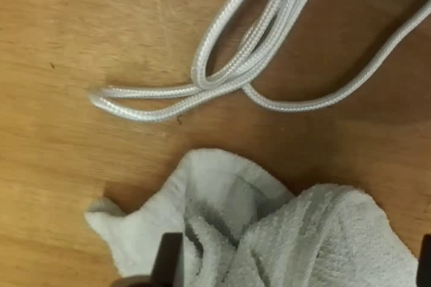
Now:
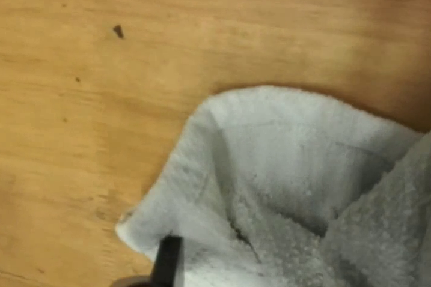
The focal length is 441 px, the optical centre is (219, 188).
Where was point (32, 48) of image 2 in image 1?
out of view
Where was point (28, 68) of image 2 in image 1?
out of view
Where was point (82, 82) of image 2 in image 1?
out of view
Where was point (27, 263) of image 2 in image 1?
out of view
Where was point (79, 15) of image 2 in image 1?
out of view
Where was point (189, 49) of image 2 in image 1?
[5, 200]
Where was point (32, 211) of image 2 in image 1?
out of view
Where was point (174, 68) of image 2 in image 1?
out of view
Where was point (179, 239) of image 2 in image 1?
on the gripper
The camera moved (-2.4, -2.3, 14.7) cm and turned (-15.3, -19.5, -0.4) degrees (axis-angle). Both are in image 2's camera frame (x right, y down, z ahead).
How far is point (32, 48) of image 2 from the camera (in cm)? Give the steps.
Match in image 1: out of view, so can't triangulate
Depth by eye ≈ 17.6 cm
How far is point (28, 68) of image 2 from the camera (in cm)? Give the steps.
Match in image 1: out of view, so can't triangulate
Depth by eye ≈ 18.2 cm
